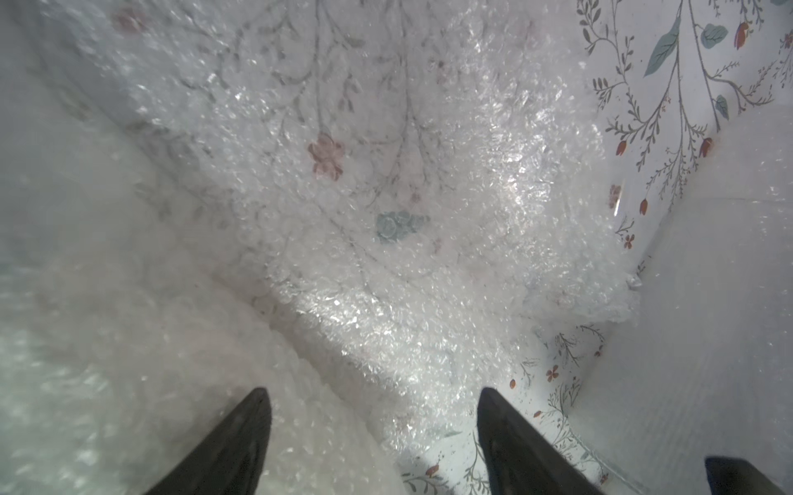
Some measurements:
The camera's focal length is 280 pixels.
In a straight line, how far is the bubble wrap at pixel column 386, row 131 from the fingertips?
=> I estimate 10.9cm.
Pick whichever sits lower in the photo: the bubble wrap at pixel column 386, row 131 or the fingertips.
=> The fingertips are lower in the photo.
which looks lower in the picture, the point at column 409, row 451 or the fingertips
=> In the picture, the point at column 409, row 451 appears lower than the fingertips.
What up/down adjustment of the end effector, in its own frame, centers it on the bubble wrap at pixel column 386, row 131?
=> Go 7.4cm up.
